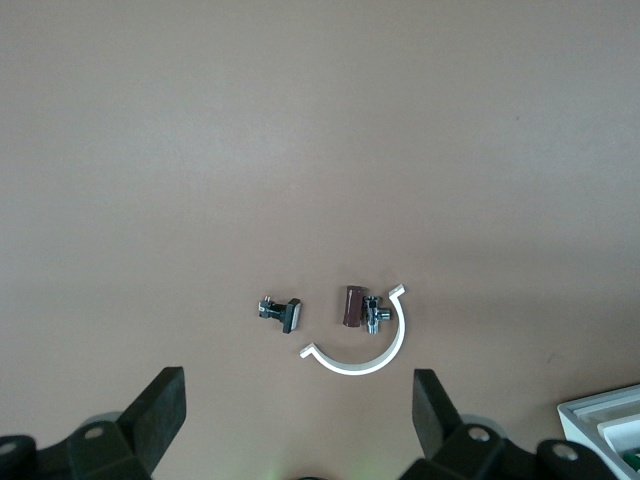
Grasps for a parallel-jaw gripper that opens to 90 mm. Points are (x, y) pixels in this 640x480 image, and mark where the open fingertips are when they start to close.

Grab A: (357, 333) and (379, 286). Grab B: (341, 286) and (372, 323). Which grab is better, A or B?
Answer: A

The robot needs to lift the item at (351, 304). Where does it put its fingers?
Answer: [[359, 331], [371, 285]]

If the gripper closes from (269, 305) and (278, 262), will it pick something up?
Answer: No

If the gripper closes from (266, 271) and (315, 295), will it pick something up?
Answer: No

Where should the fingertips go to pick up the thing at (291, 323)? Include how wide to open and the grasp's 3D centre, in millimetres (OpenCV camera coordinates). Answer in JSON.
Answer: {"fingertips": [[279, 333], [286, 291]], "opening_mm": 72, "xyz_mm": [-66, 111, 631]}

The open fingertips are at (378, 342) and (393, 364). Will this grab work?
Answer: Yes

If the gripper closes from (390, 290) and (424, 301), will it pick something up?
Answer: No

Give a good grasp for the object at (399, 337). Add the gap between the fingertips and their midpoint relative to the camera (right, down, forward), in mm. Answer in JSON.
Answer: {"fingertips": [[370, 347], [387, 371]], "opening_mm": 49, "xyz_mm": [91, 188, 633]}

